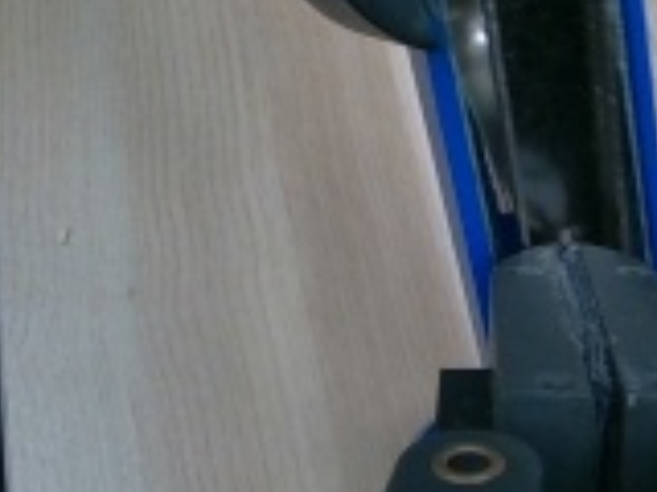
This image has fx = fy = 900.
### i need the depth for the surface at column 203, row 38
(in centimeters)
19.4

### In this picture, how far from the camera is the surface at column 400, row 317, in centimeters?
16.4

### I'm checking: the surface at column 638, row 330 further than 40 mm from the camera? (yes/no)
yes

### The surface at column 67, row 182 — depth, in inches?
7.2

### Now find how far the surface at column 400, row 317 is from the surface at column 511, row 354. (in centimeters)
8.3

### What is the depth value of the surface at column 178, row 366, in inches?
6.5

